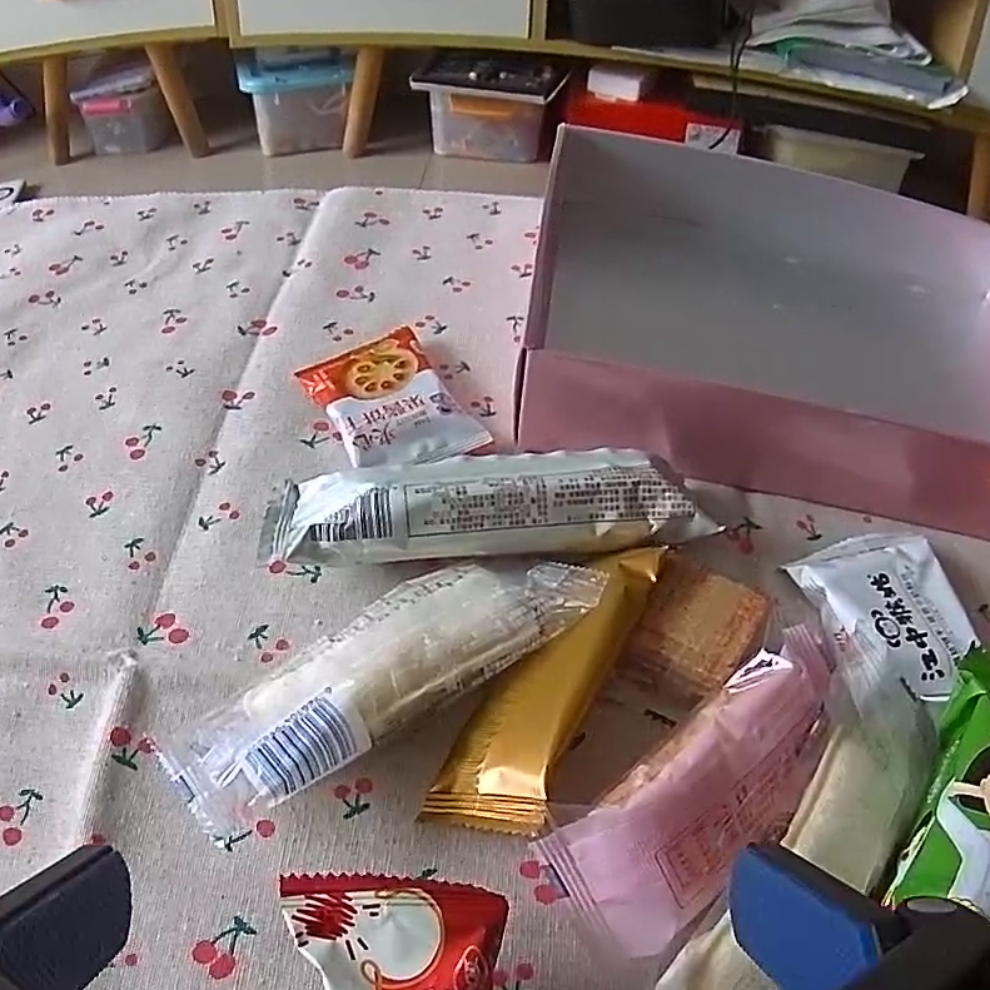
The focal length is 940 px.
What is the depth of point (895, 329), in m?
0.389
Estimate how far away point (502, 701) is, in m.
0.253
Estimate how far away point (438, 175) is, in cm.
110.1
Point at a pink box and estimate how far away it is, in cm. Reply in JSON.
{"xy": [774, 328], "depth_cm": 38.2}
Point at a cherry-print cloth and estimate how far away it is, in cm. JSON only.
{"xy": [1, 577], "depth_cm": 30.0}
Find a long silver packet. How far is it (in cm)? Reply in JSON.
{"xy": [565, 503], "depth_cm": 27.8}
